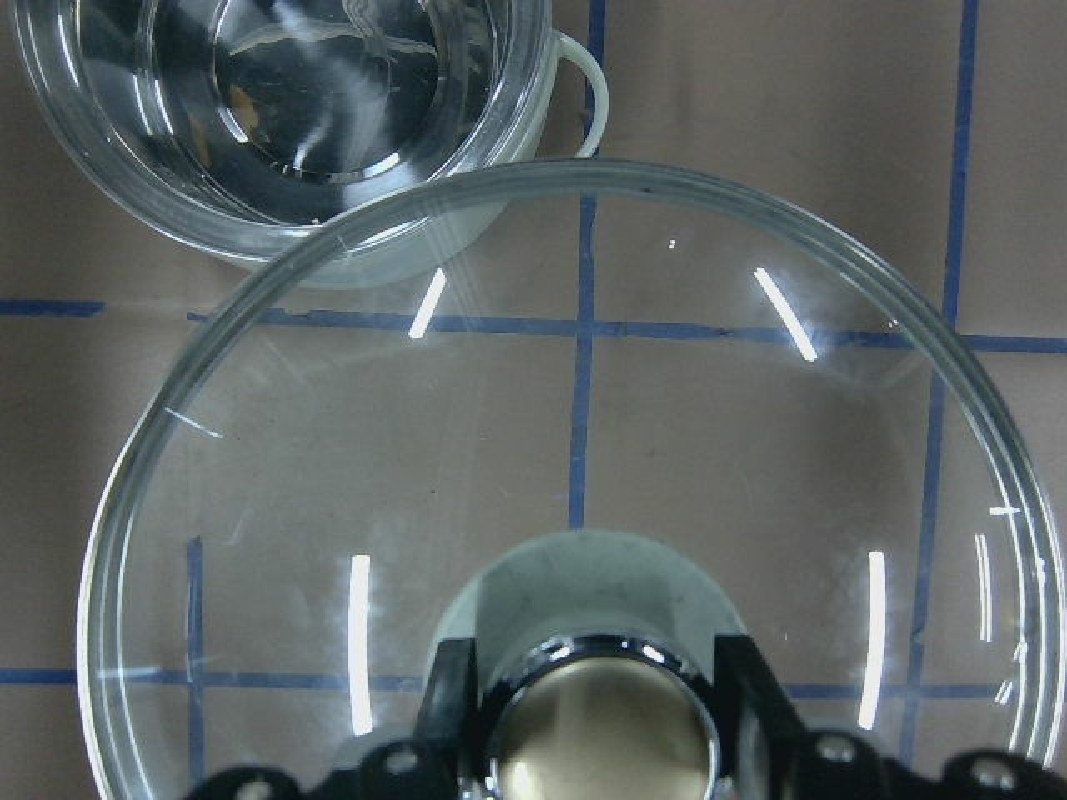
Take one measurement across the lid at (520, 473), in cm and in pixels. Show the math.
Real span ≈ 23.4 cm
Edge pixels: (108, 486), (1028, 458)
Span in the image = √((1028 − 108)² + (486 − 458)²) = 920 px
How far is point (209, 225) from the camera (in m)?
0.353
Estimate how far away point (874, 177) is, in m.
0.494
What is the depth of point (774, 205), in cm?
20.1
